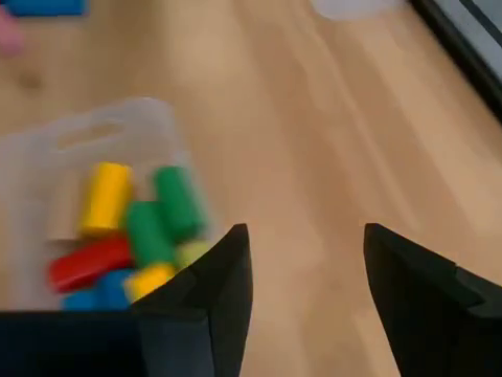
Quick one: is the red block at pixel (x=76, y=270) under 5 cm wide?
yes

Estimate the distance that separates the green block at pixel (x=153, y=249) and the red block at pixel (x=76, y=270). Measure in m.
0.059 m

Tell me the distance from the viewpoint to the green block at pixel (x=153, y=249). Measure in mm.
264 mm

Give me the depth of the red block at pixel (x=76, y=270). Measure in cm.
25.9 cm

